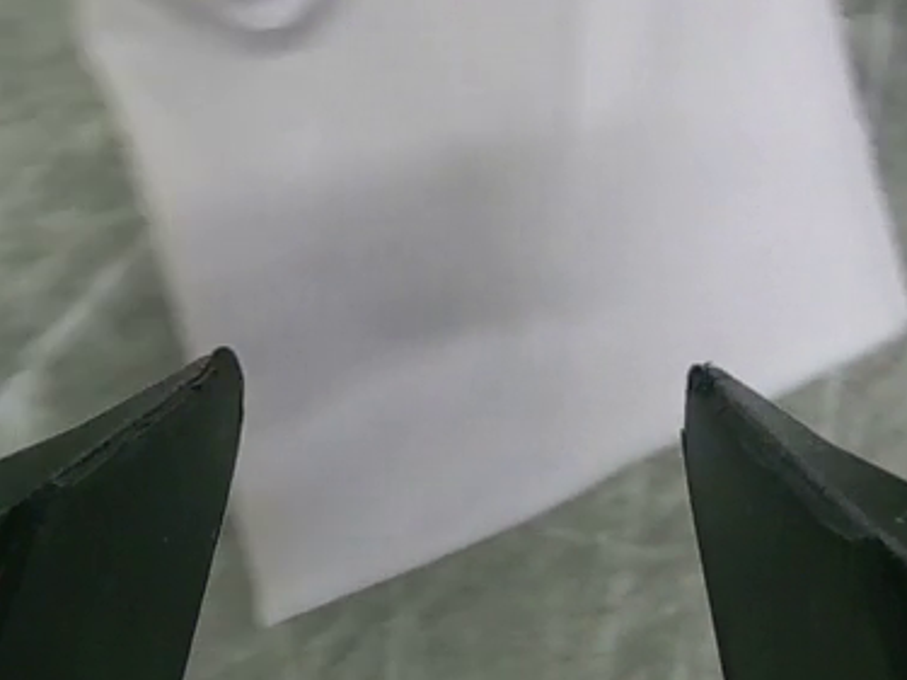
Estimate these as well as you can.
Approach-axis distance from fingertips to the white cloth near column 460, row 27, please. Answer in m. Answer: About 0.139 m, forward only.
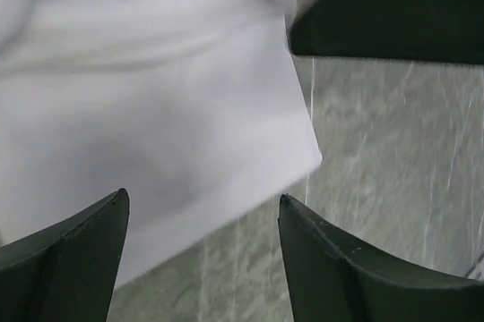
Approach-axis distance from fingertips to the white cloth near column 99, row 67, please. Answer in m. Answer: About 0.093 m, forward only.
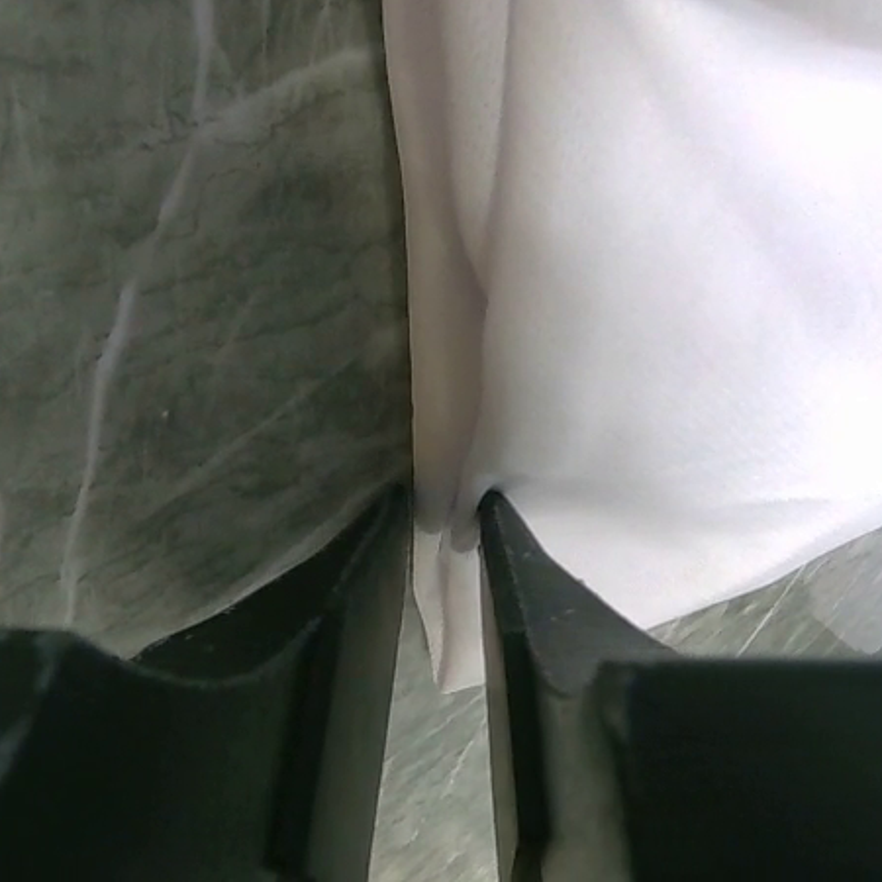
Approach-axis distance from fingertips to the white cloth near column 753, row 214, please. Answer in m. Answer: About 0.037 m, forward only.
